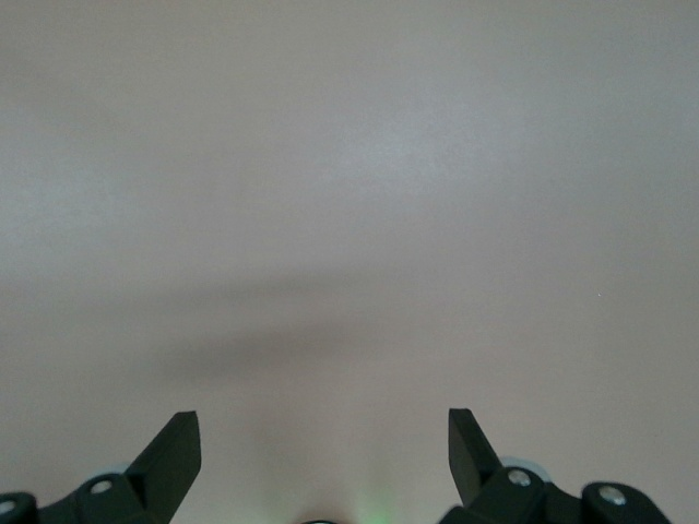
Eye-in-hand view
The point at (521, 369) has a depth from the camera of 66.5 cm.
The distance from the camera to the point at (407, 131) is 61.6 cm.
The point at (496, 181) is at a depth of 62.4 cm.
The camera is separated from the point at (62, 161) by 62.7 cm.
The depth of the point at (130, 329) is 66.1 cm.
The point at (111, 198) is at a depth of 63.4 cm.
